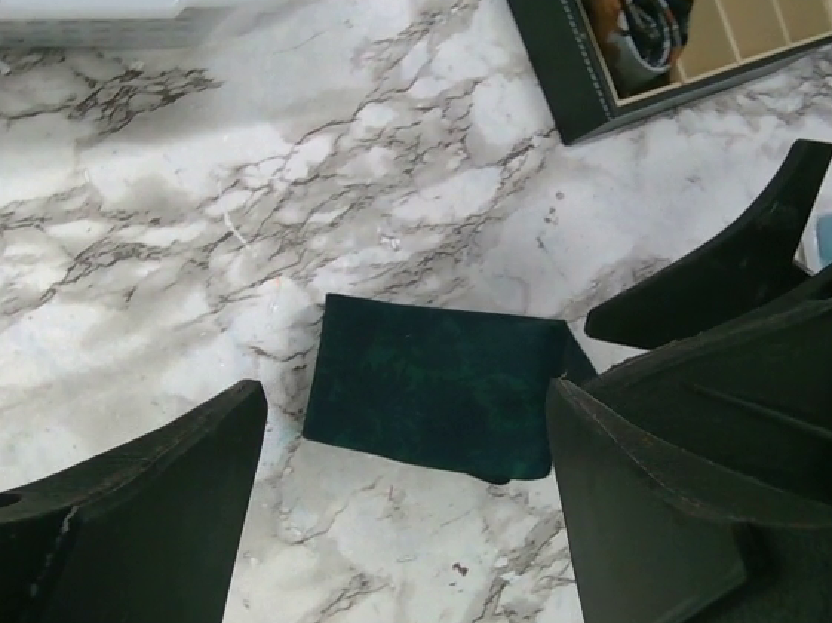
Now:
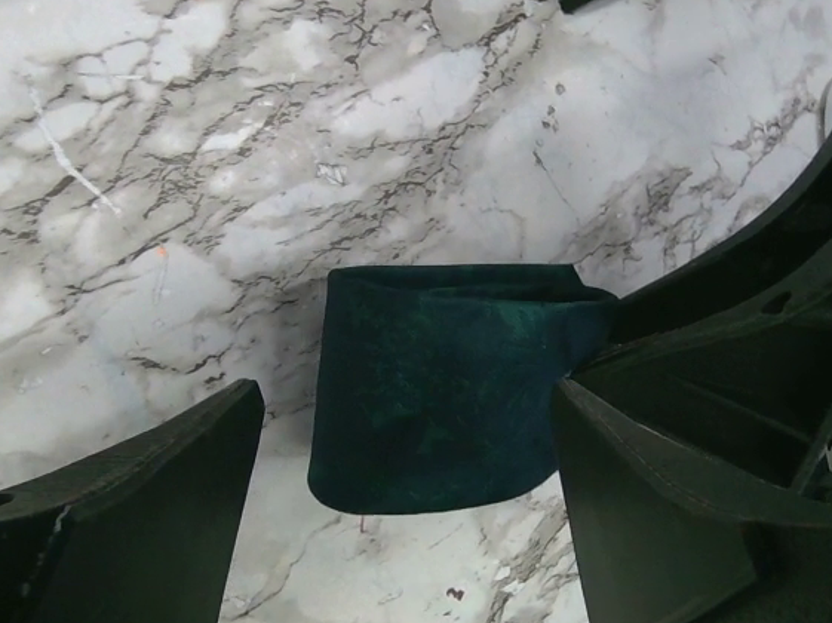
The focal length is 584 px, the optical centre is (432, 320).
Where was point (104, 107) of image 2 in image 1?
[255, 193]
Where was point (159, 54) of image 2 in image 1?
[290, 164]
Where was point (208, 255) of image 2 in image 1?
[304, 287]
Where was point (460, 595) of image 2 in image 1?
[464, 571]
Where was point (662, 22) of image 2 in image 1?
[645, 153]
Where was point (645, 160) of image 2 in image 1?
[631, 250]
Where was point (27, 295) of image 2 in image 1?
[197, 299]
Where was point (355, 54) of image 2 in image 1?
[410, 168]
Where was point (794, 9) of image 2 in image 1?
[766, 144]
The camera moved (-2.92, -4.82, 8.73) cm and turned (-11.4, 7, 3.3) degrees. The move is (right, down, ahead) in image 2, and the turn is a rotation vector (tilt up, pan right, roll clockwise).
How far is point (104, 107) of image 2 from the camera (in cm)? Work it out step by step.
In image 1: (255, 193)
Lens distortion: small
Corrected for the turn = (255, 193) rotated by (11.4, -7, -3.3) degrees = (147, 68)
Parallax in x = 147 - 104 = 43 px
Pixels from centre = 147 - 432 = -285 px
Depth = (focal length × move right - pixels from centre × move ahead) / parallax = (584 × (-2.92) - (-285) × 8.73) / 43 = (-1705.28 - (-2488.05)) / 43 = 782.77 / 43 = 18.2 cm
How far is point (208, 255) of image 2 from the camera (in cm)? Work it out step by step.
In image 1: (304, 287)
Lens distortion: small
Corrected for the turn = (304, 287) rotated by (11.4, -7, -3.3) degrees = (216, 174)
Parallax in y = 174 - 255 = -81 px
Pixels from centre = 174 - 320 = -146 px
Depth = (focal length × move down - pixels from centre × move ahead) / parallax = (584 × (-4.82) - (-146) × 8.73) / (-81) = (-2814.88 - (-1274.58)) / (-81) = -1540.3 / (-81) = 19.0 cm
